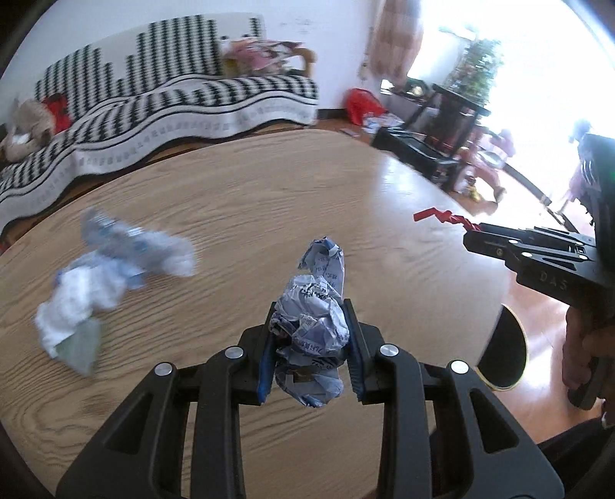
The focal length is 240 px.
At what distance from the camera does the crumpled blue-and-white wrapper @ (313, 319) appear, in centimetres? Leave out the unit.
8.6
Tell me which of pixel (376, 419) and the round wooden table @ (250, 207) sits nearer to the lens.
pixel (376, 419)
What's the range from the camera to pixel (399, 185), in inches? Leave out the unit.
14.6
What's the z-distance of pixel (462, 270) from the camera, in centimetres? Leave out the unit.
25.7
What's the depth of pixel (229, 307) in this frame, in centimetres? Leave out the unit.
19.5
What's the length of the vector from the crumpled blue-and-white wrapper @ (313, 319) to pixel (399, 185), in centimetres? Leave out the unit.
35.1
